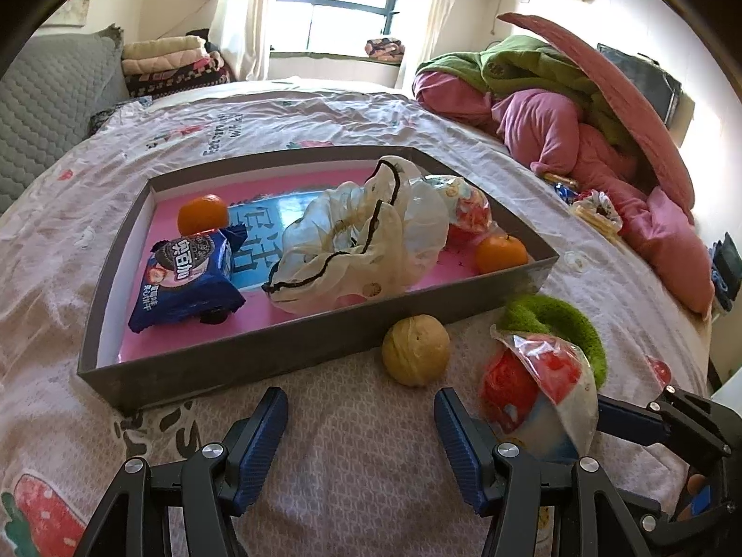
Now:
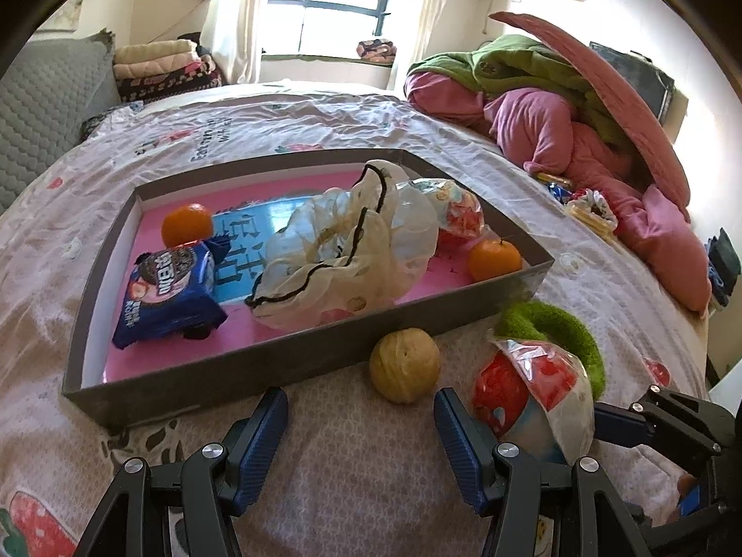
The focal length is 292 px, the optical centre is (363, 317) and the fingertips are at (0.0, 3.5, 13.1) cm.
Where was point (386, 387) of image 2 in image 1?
[398, 371]
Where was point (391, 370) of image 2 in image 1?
[404, 353]
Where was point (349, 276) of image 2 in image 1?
[364, 263]
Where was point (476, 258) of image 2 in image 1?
[483, 252]
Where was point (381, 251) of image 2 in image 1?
[394, 241]
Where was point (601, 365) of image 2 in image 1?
[603, 359]
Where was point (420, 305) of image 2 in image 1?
[431, 293]
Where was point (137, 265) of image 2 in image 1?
[154, 252]
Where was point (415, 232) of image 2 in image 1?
[424, 225]
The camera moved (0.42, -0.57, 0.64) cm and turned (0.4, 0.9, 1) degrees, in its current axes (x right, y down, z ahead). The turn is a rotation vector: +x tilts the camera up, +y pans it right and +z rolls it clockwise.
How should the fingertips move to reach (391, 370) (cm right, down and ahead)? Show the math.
Match in image 1: (404, 353)
Lens distortion: small
Without the rotation = (404, 353) rotated by (-0.4, -0.9, -1) degrees = (400, 354)
Shift in y = 354 - 370 = -16 px
Pixels from centre = 354 - 317 = 37 px
Depth = (focal length * move down - pixels from centre * move ahead) / shift = (292 * (-0.57) - 37 * 0.64) / (-16) = (-166.44 - 23.68) / (-16) = -190.12 / (-16) = 11.9 cm
Right of the camera = (x - centre x) * depth / focal length = (391 - 363) * 11.9 / 292 = 1.1 cm
Down from the camera = (y - centre y) * depth / focal length = (370 - 317) * 11.9 / 292 = 2.2 cm
From the fingertips = (right, down, depth) - fingertips = (1.1, 2.2, 11.9) - (0.0, 3.5, 13.1) = (1.1, -1.3, -1.2) cm
Would closing now pinch that exact spot? maybe
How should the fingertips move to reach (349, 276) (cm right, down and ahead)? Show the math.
Match in image 1: (364, 263)
Lens distortion: small
Without the rotation = (364, 263) rotated by (-0.4, -0.9, -1) degrees = (358, 265)
Shift in y = 265 - 276 = -11 px
Pixels from centre = 265 - 317 = -52 px
Depth = (focal length * move down - pixels from centre * move ahead) / shift = (292 * (-0.57) - (-52) * 0.64) / (-11) = (-166.44 - (-33.28)) / (-11) = -133.16 / (-11) = 12.1 cm
Right of the camera = (x - centre x) * depth / focal length = (349 - 363) * 12.1 / 292 = -0.6 cm
Down from the camera = (y - centre y) * depth / focal length = (276 - 317) * 12.1 / 292 = -1.7 cm
From the fingertips = (right, down, depth) - fingertips = (-0.6, -1.7, 12.1) - (0.0, 3.5, 13.1) = (-0.6, -5.2, -1.0) cm
Would closing now pinch that exact spot? no
